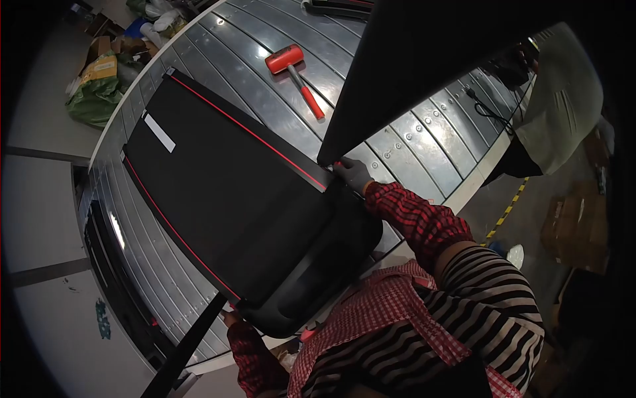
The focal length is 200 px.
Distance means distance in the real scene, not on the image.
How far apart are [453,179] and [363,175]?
1.085ft

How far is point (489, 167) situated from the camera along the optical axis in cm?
51.5

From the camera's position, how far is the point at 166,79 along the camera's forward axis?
58.4 centimetres

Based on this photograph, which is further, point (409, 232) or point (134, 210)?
point (134, 210)

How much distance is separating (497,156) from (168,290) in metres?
1.44

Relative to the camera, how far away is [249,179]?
21.13 inches

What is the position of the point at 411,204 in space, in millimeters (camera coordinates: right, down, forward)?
(199, 2, 379)

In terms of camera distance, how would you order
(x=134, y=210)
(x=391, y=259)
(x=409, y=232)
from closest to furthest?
(x=409, y=232) → (x=391, y=259) → (x=134, y=210)

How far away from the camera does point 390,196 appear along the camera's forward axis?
1.354 feet

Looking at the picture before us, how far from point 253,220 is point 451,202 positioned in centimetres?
60.6

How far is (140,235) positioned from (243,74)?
32.83 inches

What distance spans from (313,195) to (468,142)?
56.6 centimetres

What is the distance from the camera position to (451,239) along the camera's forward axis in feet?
0.89

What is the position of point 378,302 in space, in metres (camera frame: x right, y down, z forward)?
(0.090, 0.136, 0.247)

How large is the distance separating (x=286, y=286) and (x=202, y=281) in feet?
1.26

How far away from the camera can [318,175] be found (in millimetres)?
511

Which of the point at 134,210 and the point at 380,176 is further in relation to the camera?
the point at 134,210

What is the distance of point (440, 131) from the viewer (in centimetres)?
53.8

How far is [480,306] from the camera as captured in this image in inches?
4.76

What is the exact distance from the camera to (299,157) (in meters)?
0.51

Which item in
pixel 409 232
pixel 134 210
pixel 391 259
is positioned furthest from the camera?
pixel 134 210

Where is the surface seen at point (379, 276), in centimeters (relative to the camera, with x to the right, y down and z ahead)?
(16.4, 18.2, 46.3)
